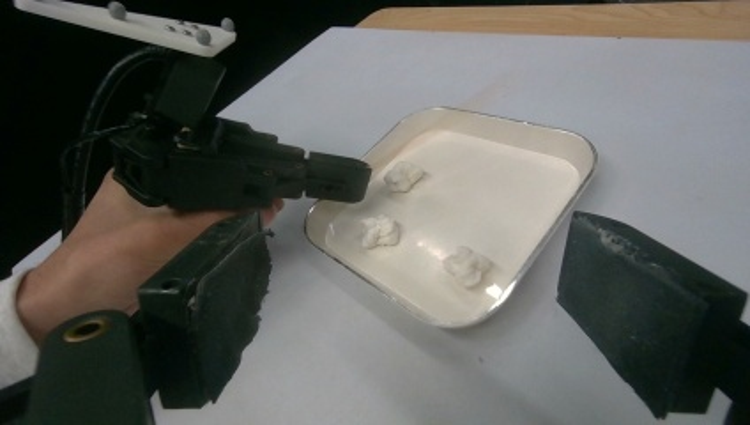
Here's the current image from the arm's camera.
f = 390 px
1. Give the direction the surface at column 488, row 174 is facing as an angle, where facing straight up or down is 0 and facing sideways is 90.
about 1°
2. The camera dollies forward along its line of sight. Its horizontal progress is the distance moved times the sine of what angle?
about 47°
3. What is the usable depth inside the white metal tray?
about 1.5cm
